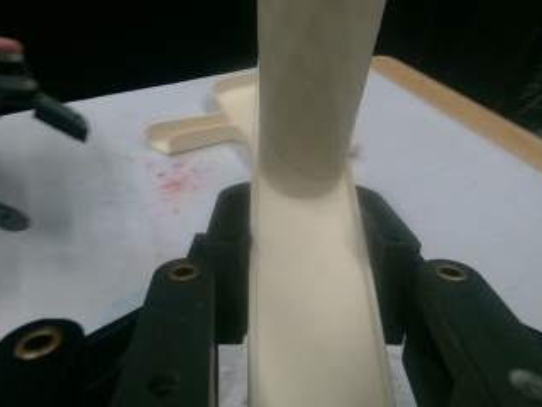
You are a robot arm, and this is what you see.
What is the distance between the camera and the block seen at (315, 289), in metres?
0.080 m.
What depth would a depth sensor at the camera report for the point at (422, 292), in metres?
0.069 m.
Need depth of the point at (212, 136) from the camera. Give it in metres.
0.359 m.
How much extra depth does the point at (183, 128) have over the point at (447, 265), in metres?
0.286 m.
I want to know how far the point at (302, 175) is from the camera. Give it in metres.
0.096 m.
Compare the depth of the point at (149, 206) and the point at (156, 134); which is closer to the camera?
The point at (149, 206).
